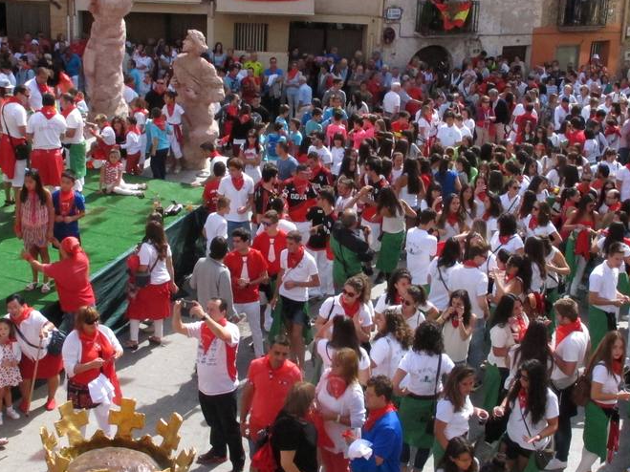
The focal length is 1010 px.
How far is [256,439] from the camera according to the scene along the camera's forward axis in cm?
719

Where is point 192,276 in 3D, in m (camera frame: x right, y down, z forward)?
(-1.12, 0.37, 9.29)

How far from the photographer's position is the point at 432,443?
305 inches

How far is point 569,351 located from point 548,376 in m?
0.68

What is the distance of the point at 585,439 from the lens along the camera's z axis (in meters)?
7.89

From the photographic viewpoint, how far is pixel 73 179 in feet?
33.8

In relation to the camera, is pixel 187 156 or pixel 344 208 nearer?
pixel 344 208

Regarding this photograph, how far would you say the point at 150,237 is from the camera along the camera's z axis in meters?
9.96

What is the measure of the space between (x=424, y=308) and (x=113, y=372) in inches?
105

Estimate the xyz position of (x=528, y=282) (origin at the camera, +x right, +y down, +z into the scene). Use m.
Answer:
(1.90, 0.41, 8.96)

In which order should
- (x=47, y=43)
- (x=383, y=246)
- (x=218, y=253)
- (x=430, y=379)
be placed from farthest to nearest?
1. (x=47, y=43)
2. (x=383, y=246)
3. (x=218, y=253)
4. (x=430, y=379)

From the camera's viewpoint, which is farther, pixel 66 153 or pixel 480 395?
pixel 66 153

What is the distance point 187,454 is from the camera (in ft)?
8.94

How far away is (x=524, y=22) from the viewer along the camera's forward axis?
96.2ft

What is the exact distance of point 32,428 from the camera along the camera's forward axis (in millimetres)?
8805

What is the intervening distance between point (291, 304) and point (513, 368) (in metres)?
2.54

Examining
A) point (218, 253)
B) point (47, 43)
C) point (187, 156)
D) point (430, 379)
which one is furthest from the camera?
point (47, 43)

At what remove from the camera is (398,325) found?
7872 millimetres

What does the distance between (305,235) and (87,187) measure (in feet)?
12.7

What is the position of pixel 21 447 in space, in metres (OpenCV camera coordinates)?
(-2.44, 1.76, 8.49)

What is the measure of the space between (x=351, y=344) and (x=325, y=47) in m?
20.8

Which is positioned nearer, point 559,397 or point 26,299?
point 559,397

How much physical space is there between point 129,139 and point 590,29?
20612 millimetres
